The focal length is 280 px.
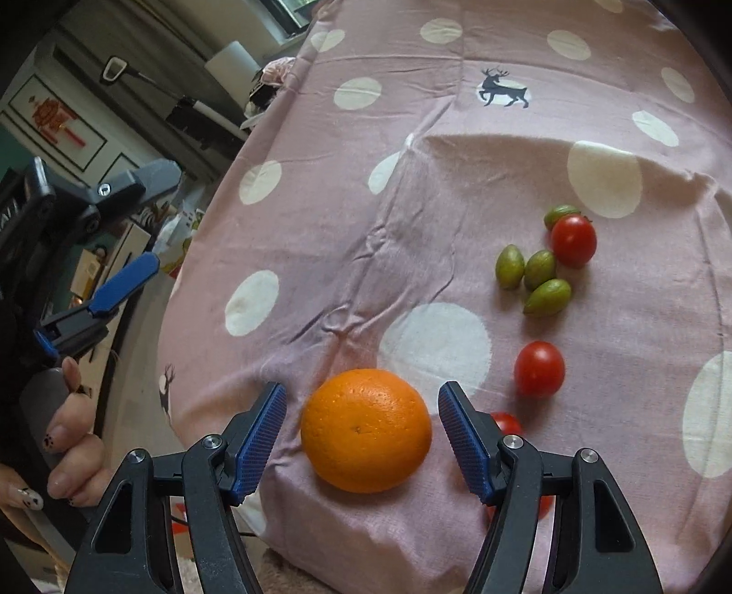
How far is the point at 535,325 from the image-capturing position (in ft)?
0.463

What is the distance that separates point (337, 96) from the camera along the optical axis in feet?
1.021

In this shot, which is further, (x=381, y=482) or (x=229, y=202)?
(x=229, y=202)

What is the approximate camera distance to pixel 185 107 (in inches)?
30.45

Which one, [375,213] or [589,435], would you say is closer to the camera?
[589,435]

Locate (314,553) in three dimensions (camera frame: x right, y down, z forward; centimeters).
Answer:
(-2.9, 13.9, 11.7)

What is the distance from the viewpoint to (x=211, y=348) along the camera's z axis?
0.819 ft

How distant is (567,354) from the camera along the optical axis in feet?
0.414

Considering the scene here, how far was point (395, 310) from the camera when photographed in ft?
0.555

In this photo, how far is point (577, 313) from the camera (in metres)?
0.131

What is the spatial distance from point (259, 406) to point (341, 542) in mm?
88

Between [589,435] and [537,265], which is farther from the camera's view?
[537,265]

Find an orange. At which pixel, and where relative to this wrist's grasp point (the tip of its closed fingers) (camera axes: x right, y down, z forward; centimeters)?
[366, 430], offset (0.0, 1.2, -1.9)

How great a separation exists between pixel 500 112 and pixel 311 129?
23.9 centimetres

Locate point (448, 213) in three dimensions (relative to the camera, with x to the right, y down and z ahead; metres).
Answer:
(0.060, -0.071, 0.187)

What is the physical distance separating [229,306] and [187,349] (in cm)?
7.9

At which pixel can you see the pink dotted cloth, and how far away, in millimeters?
(434, 174), 196 millimeters

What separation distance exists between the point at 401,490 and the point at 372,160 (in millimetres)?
287

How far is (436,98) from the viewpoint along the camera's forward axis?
26.4 centimetres
